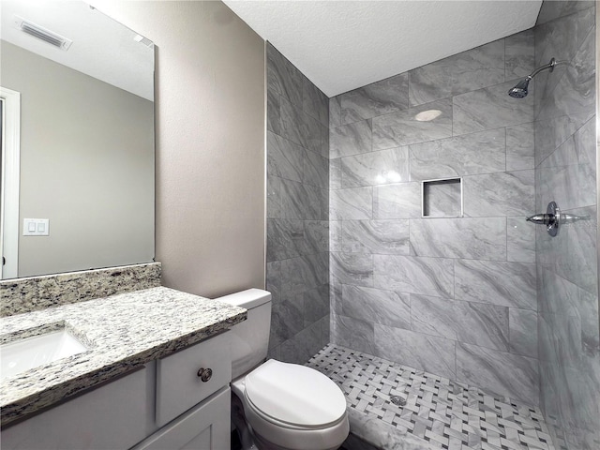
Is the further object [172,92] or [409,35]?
[409,35]

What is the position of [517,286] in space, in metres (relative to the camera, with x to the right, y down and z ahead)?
(1.45, 0.41, 1.72)

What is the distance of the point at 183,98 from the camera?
131cm

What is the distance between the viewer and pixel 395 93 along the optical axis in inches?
86.3

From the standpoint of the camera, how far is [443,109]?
1.97 m

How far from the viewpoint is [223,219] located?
1.50m

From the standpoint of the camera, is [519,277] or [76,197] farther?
[519,277]

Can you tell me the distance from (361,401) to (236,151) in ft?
5.96

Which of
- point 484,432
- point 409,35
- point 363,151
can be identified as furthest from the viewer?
point 363,151

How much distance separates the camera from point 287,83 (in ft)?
6.60

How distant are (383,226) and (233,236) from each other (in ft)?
4.27

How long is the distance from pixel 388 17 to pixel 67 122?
179 cm

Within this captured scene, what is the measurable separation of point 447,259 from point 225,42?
209 cm

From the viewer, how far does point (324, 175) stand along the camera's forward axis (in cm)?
246

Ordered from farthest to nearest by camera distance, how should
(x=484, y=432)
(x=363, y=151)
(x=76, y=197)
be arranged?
(x=363, y=151) > (x=484, y=432) > (x=76, y=197)

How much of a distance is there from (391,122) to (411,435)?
2179 mm

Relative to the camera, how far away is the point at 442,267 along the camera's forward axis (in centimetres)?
197

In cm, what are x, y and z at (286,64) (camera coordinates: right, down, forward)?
(-11, -125, 200)

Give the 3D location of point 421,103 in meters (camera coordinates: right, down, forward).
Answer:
(0.97, -0.97, 2.07)

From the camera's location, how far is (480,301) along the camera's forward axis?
183 cm

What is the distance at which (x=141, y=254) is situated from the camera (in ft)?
3.70

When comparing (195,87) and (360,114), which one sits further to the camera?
(360,114)

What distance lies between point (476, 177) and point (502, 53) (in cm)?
85
